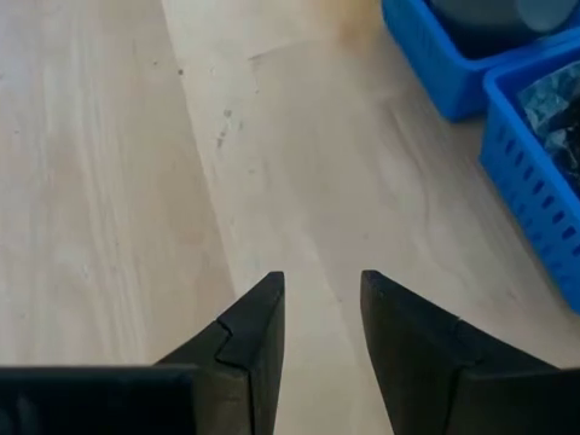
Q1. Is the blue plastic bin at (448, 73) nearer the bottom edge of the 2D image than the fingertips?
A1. No.

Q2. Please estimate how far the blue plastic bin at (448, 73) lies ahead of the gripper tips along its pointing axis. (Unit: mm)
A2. 97mm.

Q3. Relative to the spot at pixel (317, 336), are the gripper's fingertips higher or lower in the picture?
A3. Higher.

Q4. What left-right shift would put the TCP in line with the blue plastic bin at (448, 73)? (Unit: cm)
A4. 6.6cm to the right.

